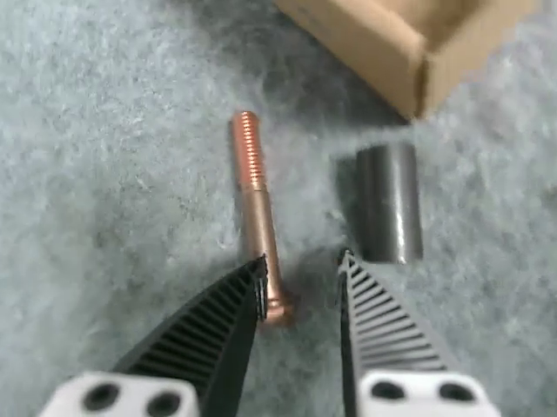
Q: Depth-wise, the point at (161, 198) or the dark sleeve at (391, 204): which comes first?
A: dark sleeve at (391, 204)
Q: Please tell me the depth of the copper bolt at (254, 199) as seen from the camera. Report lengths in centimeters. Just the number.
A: 13.6
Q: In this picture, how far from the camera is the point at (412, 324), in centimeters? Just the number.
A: 9.0
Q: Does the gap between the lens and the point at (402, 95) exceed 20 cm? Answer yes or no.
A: No
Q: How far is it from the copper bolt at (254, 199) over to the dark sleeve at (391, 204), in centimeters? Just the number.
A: 4.6
